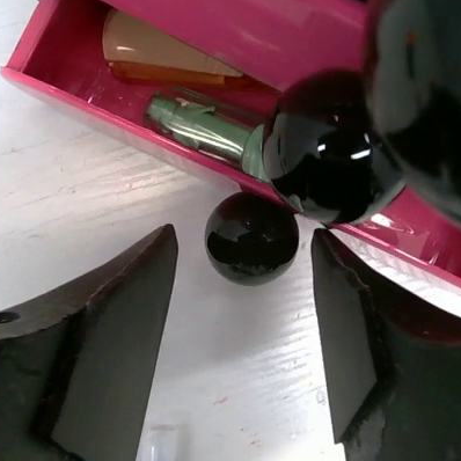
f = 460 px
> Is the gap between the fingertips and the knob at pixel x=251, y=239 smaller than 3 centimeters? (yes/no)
yes
